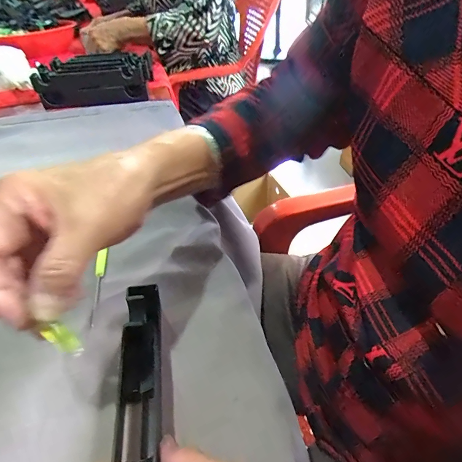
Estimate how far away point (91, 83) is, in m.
0.64
